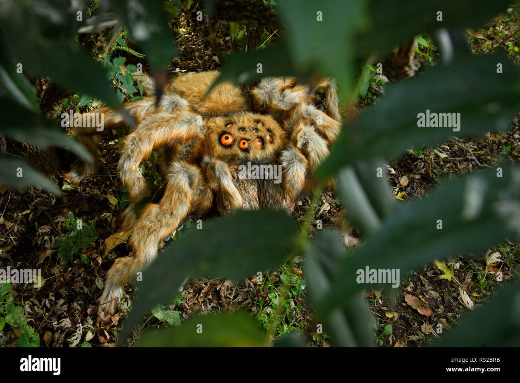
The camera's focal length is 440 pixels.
The animatronic spider @ (212,154) has a depth from the camera of 1.24 m.
